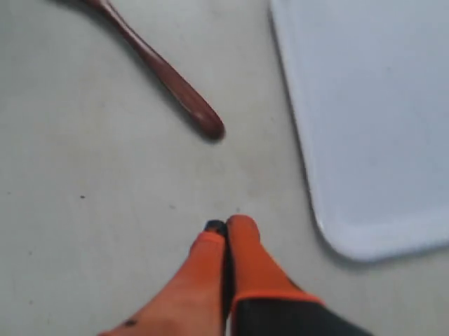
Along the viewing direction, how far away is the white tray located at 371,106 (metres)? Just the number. 0.240
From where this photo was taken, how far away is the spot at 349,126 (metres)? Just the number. 0.238
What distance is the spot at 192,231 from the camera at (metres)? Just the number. 0.227
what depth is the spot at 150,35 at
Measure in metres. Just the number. 0.231
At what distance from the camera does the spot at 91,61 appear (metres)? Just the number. 0.227
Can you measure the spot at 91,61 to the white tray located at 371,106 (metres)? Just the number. 0.190
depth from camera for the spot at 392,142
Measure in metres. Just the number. 0.240
